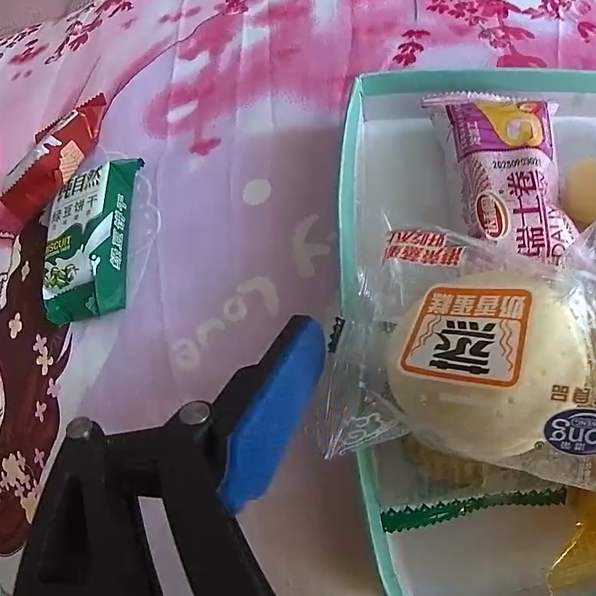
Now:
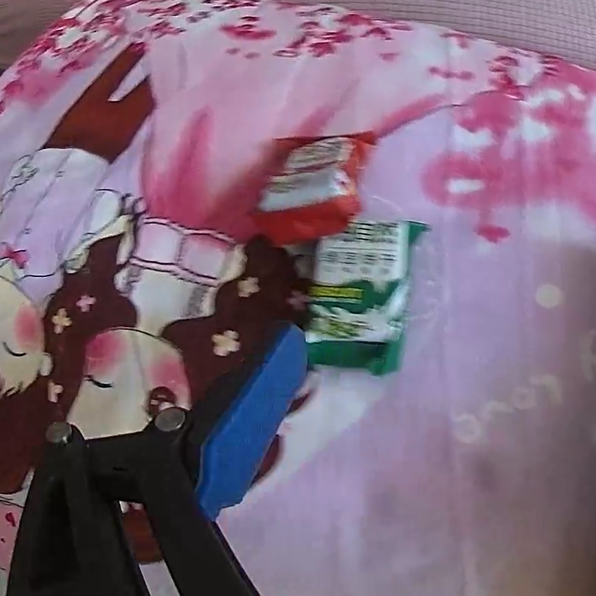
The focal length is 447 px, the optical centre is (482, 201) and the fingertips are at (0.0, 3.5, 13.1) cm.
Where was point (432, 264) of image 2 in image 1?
[149, 195]
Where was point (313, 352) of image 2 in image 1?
[55, 308]
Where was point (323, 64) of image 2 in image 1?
[77, 54]
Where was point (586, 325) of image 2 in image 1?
[302, 213]
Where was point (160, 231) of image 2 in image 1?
out of view
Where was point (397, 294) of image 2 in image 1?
[98, 229]
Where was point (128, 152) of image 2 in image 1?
out of view
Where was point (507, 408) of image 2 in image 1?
[221, 324]
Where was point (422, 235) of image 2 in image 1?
[139, 171]
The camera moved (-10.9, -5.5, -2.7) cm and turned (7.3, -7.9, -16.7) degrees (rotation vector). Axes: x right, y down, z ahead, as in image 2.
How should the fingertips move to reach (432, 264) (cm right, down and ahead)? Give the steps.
Match in image 1: (149, 195)
Lens distortion: too large to triangulate
Depth ≈ 22.5 cm
Right of the camera = (x - centre x) × depth / focal length = (432 - 482) × 22.5 / 447 = -2.5 cm
Down from the camera = (y - centre y) × depth / focal length = (264 - 201) × 22.5 / 447 = 3.2 cm
From the fingertips = (right, down, depth) - fingertips = (-2.5, 3.2, 22.5) - (0.0, 3.5, 13.1) = (-2.5, -0.3, 9.4) cm
Between the fingers? no
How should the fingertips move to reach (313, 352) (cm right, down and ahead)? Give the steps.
Match in image 1: (55, 308)
Lens distortion: too large to triangulate
Depth ≈ 17.7 cm
Right of the camera ≈ -7.3 cm
Down from the camera ≈ 6.6 cm
From the fingertips = (right, down, depth) - fingertips = (-7.3, 6.6, 17.7) - (0.0, 3.5, 13.1) = (-7.3, 3.1, 4.6) cm
Between the fingers? no
